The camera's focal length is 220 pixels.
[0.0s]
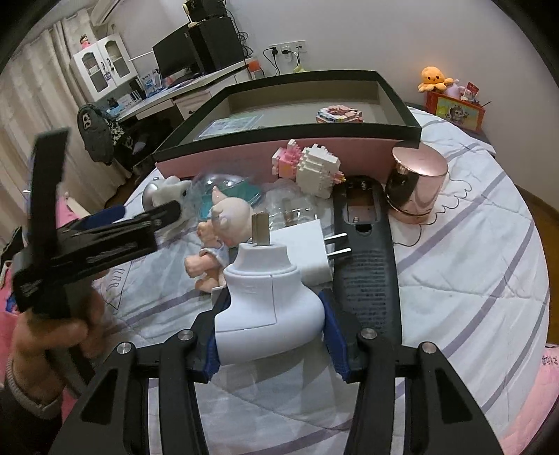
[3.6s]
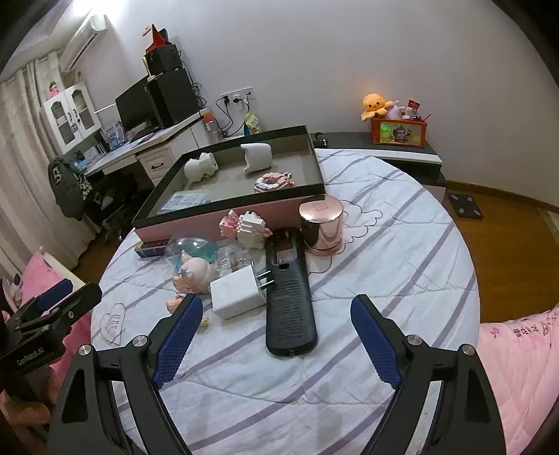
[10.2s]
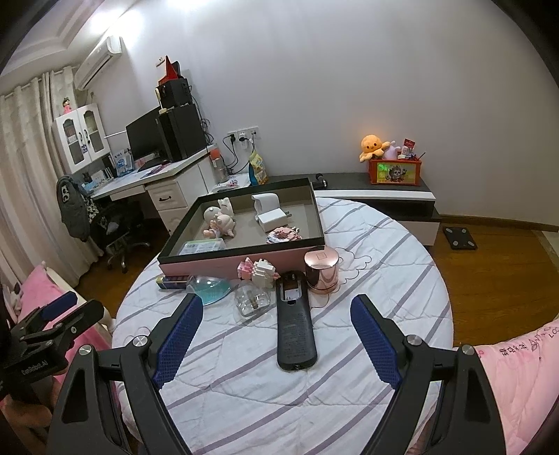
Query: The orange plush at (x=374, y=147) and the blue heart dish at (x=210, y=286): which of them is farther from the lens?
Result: orange plush
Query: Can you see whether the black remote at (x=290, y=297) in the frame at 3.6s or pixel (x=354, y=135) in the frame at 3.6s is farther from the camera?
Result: pixel (x=354, y=135) in the frame at 3.6s
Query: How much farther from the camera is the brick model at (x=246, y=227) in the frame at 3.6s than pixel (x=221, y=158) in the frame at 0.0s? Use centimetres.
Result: 3.1
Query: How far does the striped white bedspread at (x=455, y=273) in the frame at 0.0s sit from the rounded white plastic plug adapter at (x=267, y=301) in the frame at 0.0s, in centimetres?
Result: 13.1
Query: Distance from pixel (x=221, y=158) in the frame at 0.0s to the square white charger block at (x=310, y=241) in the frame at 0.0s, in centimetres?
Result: 13.1
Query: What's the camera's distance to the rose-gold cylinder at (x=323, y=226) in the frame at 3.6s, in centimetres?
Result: 20.2
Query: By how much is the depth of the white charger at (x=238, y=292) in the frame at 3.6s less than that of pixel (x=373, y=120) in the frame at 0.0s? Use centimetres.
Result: 4.5
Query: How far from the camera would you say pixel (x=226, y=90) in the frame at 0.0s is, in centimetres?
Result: 32.8
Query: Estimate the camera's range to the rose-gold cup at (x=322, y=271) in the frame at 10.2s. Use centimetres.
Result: 25.9
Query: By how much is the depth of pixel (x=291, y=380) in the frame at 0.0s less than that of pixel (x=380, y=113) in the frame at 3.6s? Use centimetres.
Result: 79.9
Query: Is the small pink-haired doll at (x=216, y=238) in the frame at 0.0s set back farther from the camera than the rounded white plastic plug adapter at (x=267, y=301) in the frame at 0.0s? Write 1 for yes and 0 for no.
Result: 1
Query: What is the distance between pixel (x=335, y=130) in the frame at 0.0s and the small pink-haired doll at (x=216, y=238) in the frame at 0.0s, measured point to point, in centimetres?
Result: 12.2
